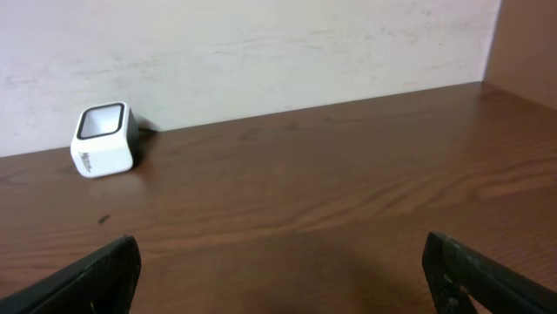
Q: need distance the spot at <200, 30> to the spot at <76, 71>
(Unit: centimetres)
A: 24.6 centimetres
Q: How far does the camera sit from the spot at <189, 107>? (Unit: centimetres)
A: 58.1 centimetres.
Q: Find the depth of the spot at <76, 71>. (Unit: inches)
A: Roughly 20.5 inches.
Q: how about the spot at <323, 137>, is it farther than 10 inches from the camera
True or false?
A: True
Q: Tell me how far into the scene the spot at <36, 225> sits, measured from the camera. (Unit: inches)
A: Its depth is about 15.1 inches.
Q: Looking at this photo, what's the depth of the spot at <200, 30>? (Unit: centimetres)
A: Approximately 51.2 centimetres.
